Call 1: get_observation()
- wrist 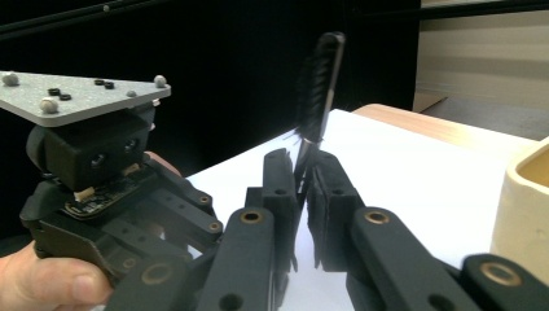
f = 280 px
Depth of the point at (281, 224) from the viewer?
79 millimeters.
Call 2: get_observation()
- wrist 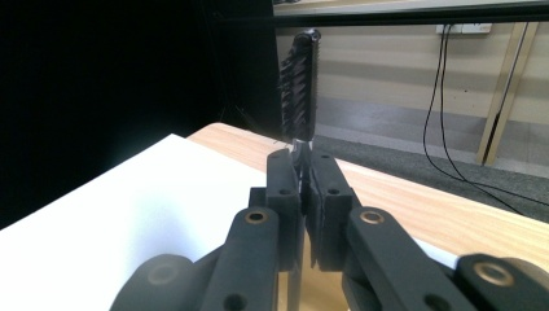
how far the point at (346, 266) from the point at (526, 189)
1483 millimeters.
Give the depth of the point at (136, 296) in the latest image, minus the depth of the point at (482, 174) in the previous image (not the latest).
-285 millimeters.
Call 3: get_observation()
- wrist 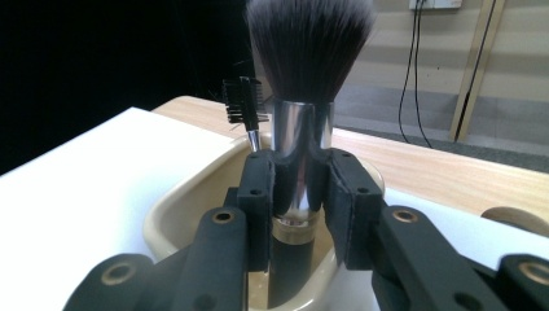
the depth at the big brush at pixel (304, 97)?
78 millimeters.
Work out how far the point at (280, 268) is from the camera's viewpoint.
94 millimeters.
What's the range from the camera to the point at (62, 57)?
1039 millimeters.
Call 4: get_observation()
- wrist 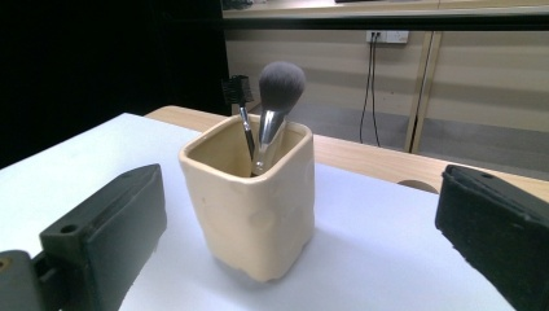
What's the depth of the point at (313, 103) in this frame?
1573 millimeters.
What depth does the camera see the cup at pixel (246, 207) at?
176 millimeters.
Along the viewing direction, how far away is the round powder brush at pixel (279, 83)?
203 millimeters.
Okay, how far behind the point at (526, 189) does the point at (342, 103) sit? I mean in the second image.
406 millimeters.
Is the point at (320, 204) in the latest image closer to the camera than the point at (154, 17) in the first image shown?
Yes.
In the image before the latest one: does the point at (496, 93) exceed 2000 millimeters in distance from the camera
No.
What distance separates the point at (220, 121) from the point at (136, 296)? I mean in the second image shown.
1584 millimeters.
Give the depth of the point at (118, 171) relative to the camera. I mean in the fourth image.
390 millimeters.
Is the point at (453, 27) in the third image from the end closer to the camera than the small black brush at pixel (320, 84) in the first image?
No.
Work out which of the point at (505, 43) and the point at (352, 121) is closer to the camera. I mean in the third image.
The point at (505, 43).
